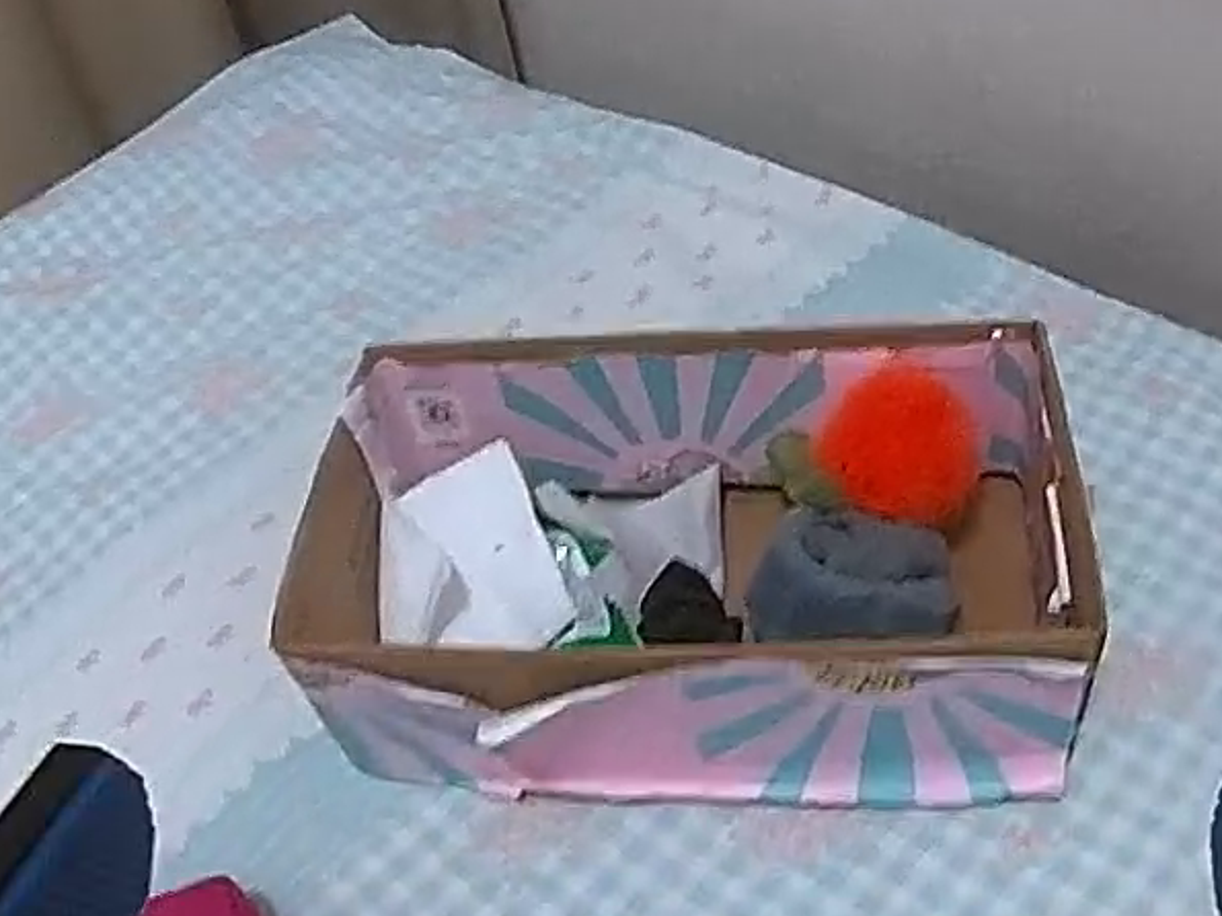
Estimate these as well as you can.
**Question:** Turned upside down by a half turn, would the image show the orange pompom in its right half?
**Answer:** no

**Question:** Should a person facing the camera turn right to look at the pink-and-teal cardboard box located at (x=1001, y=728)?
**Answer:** no

